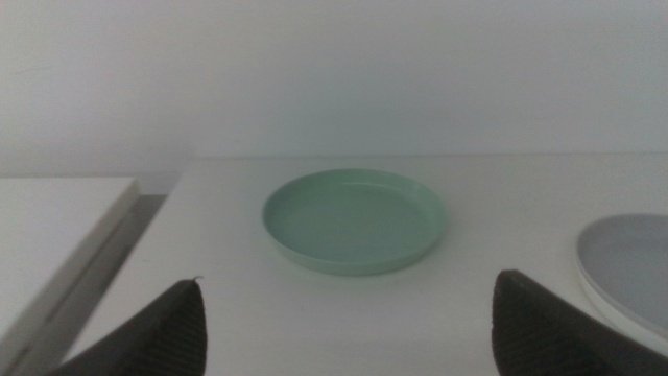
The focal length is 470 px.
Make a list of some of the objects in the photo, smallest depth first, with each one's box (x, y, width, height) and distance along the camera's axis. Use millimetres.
- gray round plate: [577, 214, 91, 142]; 424 mm
- green round tray: [263, 169, 183, 106]; 484 mm

